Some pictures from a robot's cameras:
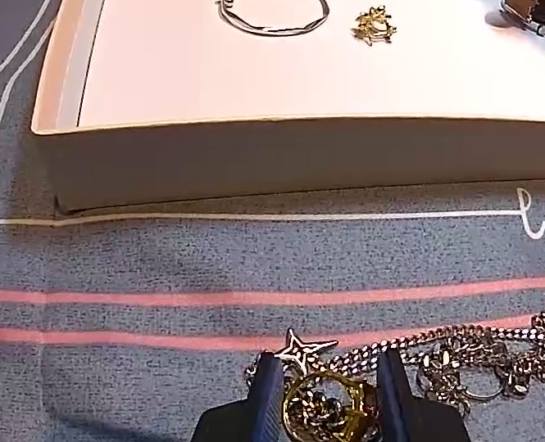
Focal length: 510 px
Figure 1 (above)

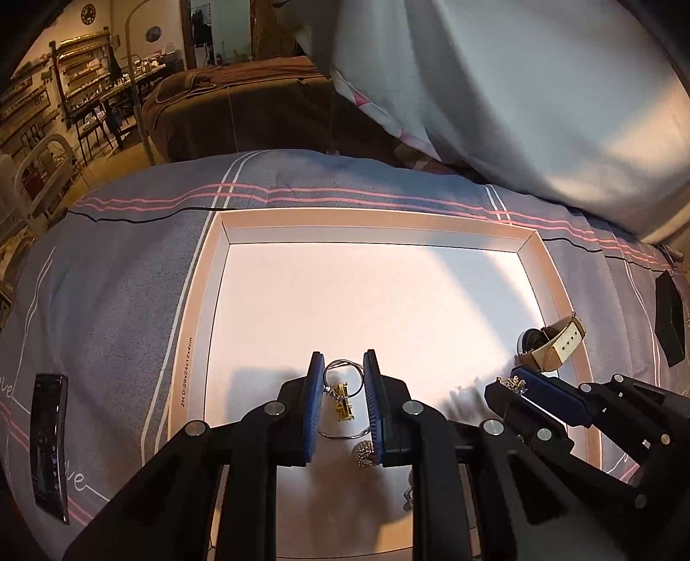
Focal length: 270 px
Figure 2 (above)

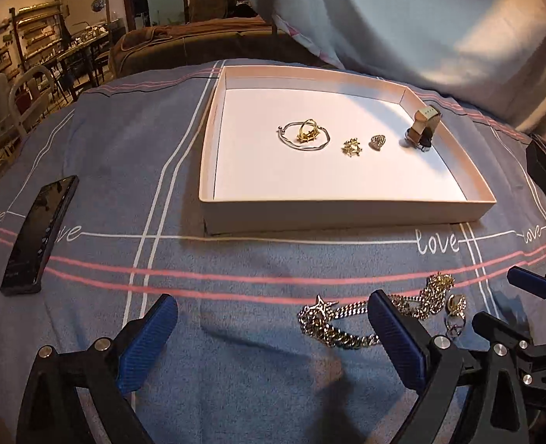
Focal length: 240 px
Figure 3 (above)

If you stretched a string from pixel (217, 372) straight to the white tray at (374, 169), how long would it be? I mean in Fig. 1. ~3.5 inches
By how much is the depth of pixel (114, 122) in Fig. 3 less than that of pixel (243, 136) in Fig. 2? 20.2 inches
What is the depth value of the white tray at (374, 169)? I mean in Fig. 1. ~6.9 inches
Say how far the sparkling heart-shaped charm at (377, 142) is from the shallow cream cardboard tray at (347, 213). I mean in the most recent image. ~5.1 inches
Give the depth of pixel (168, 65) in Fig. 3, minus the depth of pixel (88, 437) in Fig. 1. 27.4 inches
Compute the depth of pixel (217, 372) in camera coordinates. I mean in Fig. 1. ~5.6 inches
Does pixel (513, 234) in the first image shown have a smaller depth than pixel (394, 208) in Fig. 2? Yes
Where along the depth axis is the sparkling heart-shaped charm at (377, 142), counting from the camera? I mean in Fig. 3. ~9.5 inches
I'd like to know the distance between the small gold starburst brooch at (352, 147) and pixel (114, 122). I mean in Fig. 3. ~12.6 inches
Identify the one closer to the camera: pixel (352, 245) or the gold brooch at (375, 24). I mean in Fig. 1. Pixel (352, 245)
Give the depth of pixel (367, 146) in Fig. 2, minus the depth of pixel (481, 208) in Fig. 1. 11.9 inches
